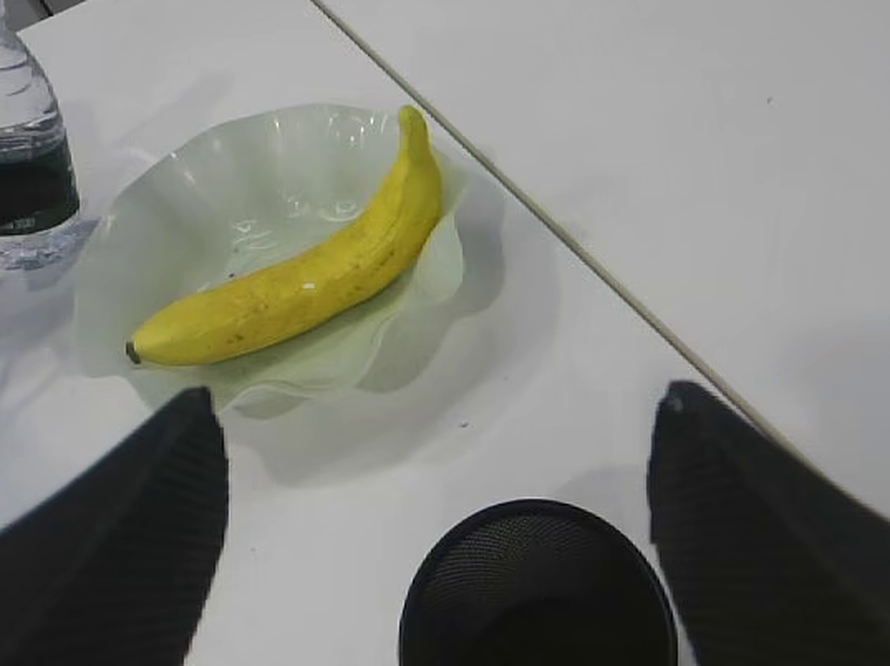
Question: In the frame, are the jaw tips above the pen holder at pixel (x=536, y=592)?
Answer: Yes.

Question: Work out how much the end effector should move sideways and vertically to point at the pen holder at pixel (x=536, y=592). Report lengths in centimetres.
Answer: 4.3 centimetres right, 18.9 centimetres down.

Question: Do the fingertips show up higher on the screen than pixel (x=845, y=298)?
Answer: No.

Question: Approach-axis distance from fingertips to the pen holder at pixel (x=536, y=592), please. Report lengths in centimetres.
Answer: 13.6 centimetres.

